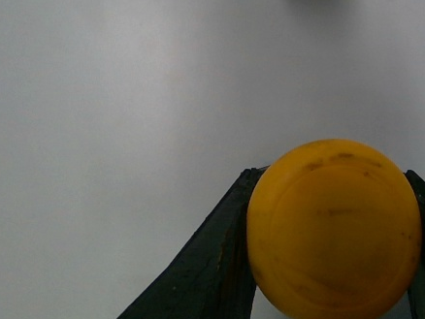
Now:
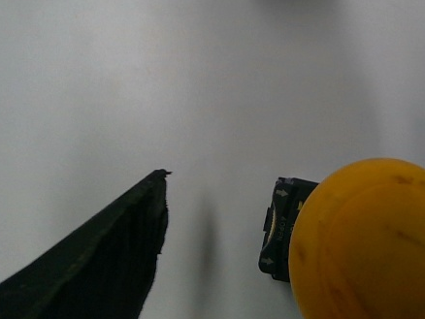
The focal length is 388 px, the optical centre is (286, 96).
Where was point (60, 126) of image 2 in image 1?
[131, 113]
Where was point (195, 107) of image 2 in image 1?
[239, 97]
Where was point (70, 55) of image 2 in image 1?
[136, 55]
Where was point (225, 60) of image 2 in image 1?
[263, 58]
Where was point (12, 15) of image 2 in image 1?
[89, 24]
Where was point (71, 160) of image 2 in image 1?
[140, 141]
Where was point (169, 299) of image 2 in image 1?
hidden
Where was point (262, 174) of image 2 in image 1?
hidden
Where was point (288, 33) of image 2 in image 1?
[316, 34]
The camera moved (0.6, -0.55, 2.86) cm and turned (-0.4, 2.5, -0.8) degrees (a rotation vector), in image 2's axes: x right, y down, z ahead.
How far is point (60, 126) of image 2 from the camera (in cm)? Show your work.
Match in image 1: (131, 113)
Lens distortion: small
With the camera's turn undone = (131, 113) rotated by (0.4, -2.5, 0.8) degrees = (111, 108)
Parallax in x = 111 − 60 = 51 px
Pixels from centre = 111 − 286 = -175 px
Depth = (focal length × move right − pixels from centre × move ahead) / parallax = (388 × 0.6 − (-175) × 2.86) / 51 = (232.8 − (-500.5)) / 51 = 733.3 / 51 = 14.4 cm
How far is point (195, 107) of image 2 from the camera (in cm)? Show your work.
Match in image 1: (239, 97)
Lens distortion: small
With the camera's turn undone = (239, 97) rotated by (0.4, -2.5, 0.8) degrees = (222, 94)
Parallax in x = 222 − 195 = 27 px
Pixels from centre = 222 − 286 = -64 px
Depth = (focal length × move right − pixels from centre × move ahead) / parallax = (388 × 0.6 − (-64) × 2.86) / 27 = (232.8 − (-183.04)) / 27 = 415.84 / 27 = 15.4 cm
